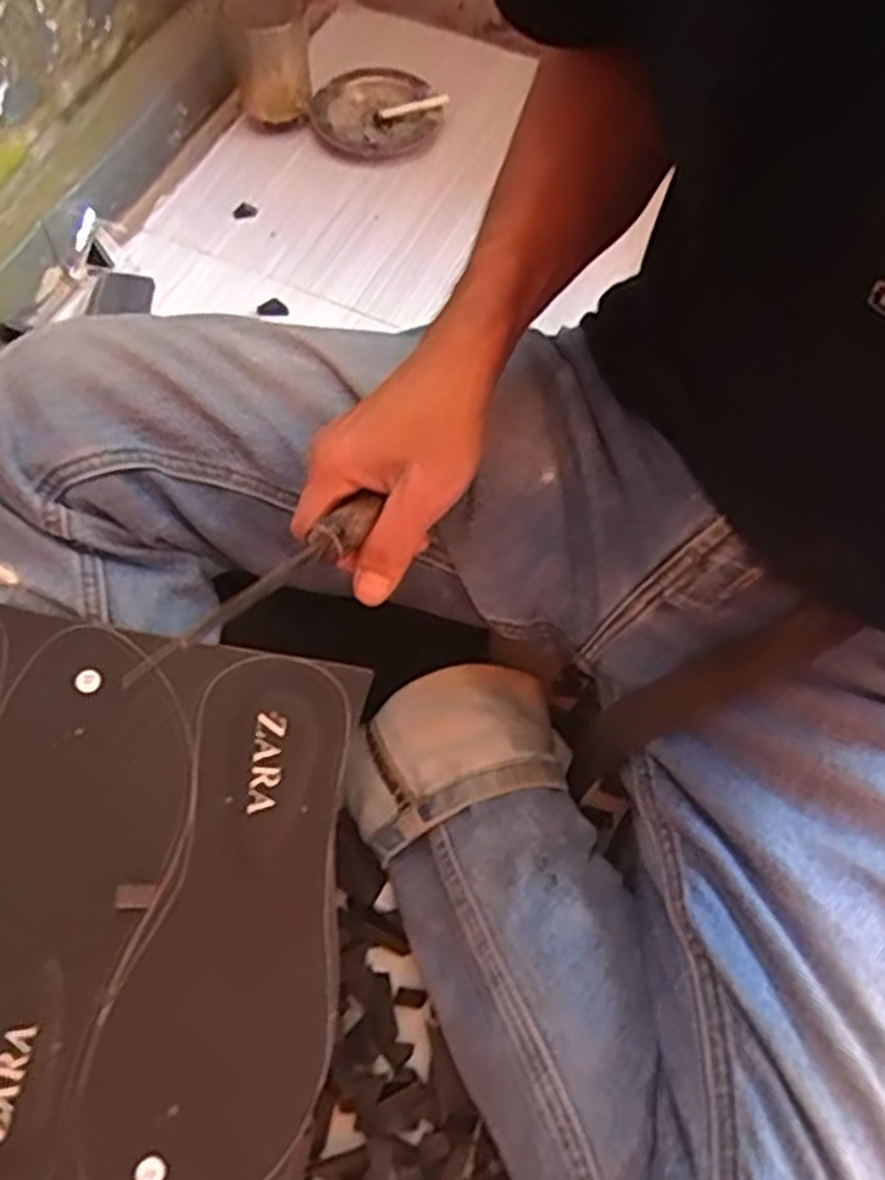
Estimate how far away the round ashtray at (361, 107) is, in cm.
77.8
